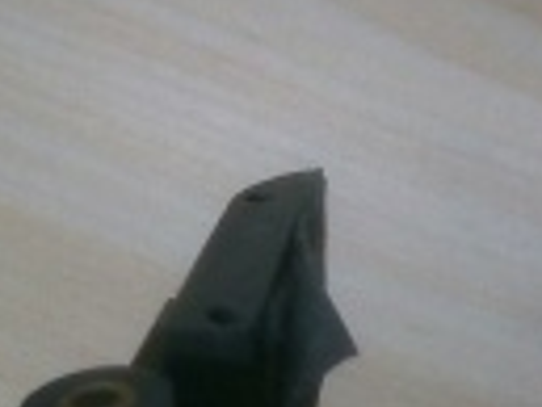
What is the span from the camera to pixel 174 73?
0.175 m

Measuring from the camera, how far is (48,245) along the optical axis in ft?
0.567

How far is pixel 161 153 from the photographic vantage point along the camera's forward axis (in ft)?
0.559

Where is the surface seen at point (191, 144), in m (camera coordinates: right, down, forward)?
(-0.014, -0.011, 0.169)

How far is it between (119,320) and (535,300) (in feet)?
0.232

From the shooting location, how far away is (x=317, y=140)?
0.524 ft

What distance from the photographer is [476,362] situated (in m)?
0.138

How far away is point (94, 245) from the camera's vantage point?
169mm

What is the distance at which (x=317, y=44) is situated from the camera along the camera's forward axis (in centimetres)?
16.6

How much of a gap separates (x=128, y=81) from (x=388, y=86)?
5.1 centimetres

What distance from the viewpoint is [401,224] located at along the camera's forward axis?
149 millimetres

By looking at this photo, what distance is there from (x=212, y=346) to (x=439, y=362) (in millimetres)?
75

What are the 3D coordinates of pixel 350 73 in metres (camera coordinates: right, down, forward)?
(0.015, -0.023, 0.162)

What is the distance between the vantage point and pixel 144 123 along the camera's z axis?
0.570ft

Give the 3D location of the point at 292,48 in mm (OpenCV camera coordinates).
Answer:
(4, -28, 168)
